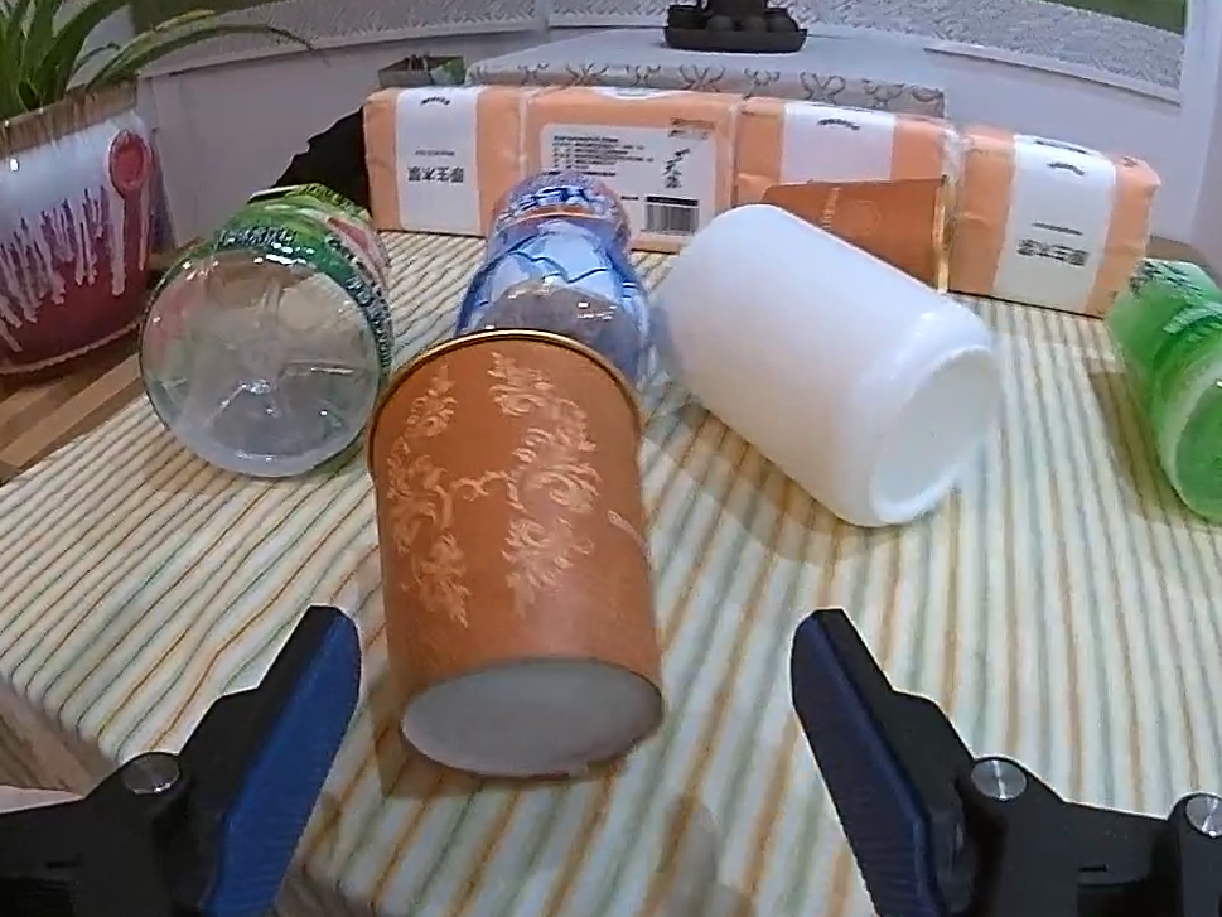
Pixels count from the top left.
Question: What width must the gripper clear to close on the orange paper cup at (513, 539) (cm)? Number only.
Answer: 5.6

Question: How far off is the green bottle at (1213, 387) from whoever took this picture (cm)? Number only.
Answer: 19.0

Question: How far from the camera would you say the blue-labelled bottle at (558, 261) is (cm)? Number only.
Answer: 24.0

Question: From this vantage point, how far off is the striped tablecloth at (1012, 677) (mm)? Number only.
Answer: 172

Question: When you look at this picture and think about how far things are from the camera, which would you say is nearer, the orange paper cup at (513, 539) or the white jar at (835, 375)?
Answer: orange paper cup

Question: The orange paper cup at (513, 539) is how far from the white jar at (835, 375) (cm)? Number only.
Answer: 10.1

